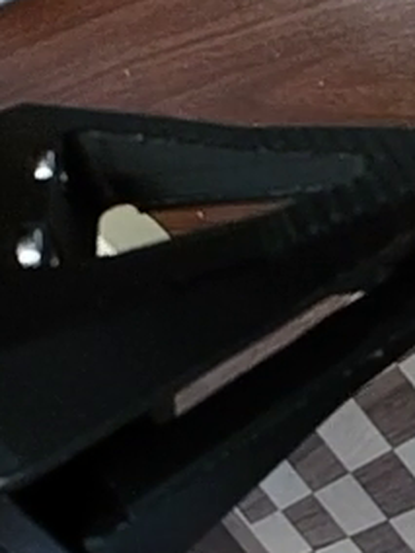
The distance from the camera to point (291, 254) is 8 cm.
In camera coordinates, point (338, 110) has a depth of 26 cm.
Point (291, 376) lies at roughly 10 cm from the camera.
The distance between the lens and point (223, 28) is 28 cm.
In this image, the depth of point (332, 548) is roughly 32 cm.
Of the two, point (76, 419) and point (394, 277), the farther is point (394, 277).
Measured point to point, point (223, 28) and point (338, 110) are 7 cm apart.
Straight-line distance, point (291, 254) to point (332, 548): 28 cm.
